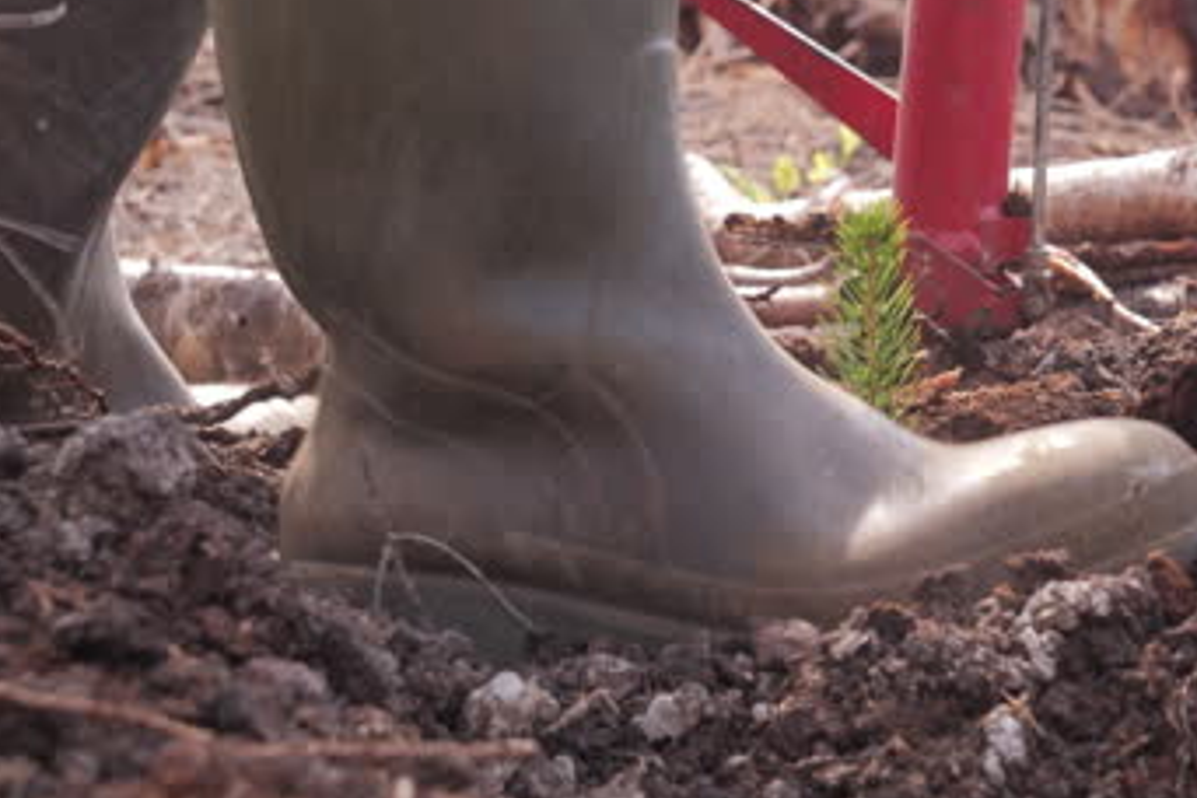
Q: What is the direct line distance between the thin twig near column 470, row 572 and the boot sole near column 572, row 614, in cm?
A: That's roughly 3.5 cm.
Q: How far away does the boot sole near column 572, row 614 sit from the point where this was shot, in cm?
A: 86.7 cm or so.
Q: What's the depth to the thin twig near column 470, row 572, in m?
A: About 0.869 m.
